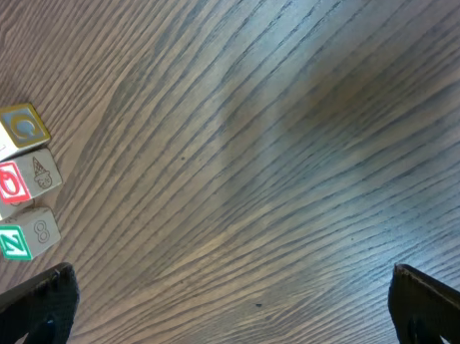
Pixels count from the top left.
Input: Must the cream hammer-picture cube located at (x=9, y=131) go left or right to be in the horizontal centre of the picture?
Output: Right
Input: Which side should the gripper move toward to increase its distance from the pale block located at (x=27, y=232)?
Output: Right
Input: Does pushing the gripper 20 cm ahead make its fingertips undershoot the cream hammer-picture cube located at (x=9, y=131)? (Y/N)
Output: N
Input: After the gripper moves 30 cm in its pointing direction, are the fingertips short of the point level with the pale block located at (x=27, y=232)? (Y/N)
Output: N
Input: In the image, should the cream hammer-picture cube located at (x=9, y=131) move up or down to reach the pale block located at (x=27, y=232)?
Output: Down
